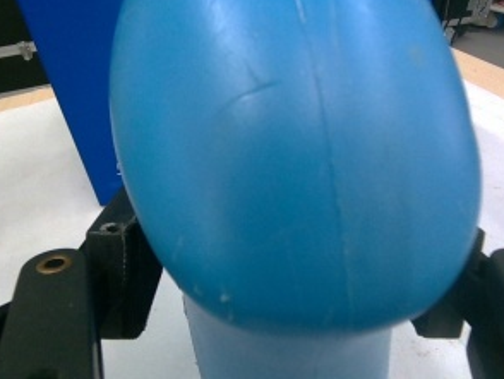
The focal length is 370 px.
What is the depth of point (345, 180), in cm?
4.9
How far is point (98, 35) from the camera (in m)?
0.200
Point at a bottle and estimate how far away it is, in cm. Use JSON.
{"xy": [294, 131], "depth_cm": 4.8}
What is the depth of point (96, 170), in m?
0.247
